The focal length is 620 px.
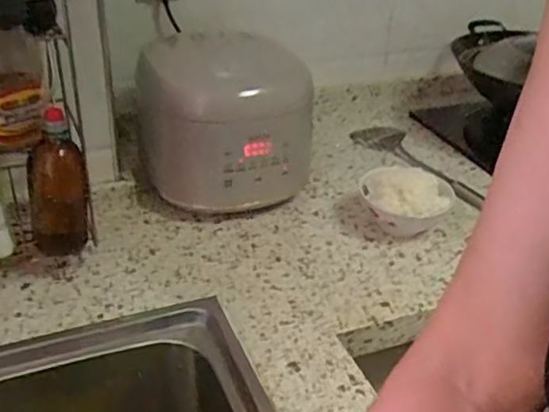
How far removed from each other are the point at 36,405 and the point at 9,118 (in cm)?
31.6

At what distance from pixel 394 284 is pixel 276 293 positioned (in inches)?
5.99

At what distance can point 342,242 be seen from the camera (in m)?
0.852

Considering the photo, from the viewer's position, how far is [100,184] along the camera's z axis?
0.868m

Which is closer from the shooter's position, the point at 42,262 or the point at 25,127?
the point at 25,127

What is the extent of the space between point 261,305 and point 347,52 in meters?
0.627

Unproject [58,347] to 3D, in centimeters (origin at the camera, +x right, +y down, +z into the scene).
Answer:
(-23.2, 15.2, 65.6)

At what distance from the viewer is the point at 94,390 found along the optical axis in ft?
2.291

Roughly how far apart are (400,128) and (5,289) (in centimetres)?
74.2

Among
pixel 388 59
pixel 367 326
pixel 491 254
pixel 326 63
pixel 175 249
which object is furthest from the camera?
pixel 388 59

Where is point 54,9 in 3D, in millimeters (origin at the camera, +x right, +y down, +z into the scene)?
(-227, -203, 629)

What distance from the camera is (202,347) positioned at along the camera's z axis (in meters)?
0.678

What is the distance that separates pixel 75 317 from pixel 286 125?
377mm

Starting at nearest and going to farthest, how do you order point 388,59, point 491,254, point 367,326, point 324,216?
point 491,254, point 367,326, point 324,216, point 388,59

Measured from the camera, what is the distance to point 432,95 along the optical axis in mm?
1293

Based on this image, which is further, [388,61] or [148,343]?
[388,61]

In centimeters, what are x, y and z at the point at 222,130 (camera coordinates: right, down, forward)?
(-6.8, -9.7, 79.3)

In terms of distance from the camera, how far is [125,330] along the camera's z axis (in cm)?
68.2

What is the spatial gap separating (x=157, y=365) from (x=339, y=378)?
0.215 meters

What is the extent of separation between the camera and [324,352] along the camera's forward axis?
67.6 cm

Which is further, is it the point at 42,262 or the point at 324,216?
the point at 324,216

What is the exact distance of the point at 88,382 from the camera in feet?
2.259

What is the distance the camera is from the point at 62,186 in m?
0.750
